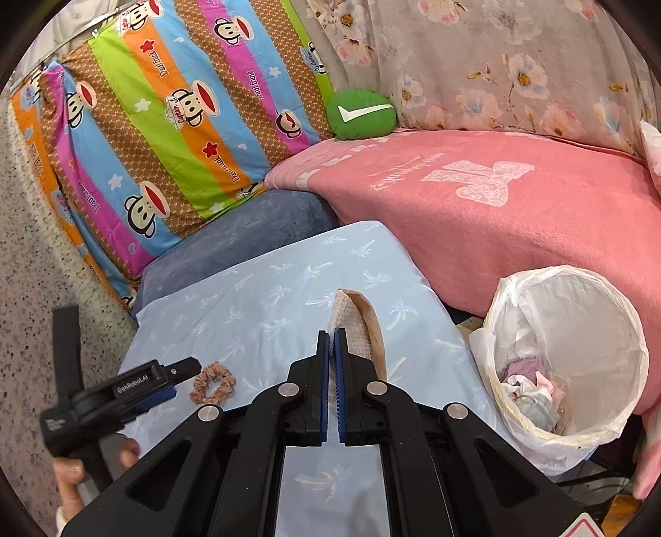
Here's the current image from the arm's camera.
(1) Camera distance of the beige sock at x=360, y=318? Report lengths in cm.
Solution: 15.3 centimetres
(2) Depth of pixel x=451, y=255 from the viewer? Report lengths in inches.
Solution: 18.1 inches
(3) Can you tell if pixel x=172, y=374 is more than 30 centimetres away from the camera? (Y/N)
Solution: N
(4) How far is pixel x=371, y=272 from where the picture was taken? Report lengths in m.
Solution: 0.403 metres
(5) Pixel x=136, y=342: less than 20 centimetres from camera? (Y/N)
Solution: N
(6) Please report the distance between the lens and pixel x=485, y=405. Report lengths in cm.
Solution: 19.0 centimetres
